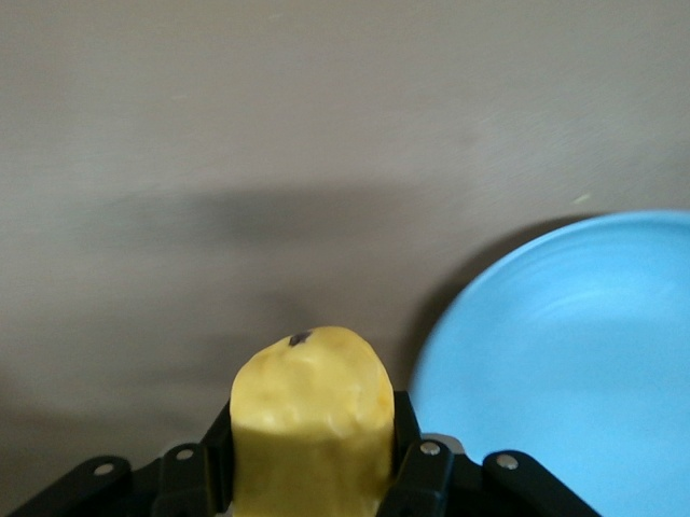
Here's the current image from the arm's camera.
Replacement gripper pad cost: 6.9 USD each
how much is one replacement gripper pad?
One replacement gripper pad costs 6.9 USD.
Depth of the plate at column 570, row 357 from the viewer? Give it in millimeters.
Maybe 209mm.
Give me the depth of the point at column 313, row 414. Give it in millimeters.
114mm or so.
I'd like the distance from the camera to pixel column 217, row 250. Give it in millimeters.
I'd estimate 228mm.
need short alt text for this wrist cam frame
Gripper holding yellow object beside blue plate
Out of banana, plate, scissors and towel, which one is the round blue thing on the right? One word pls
Plate
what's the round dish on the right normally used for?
It's normally used for serving or holding food.
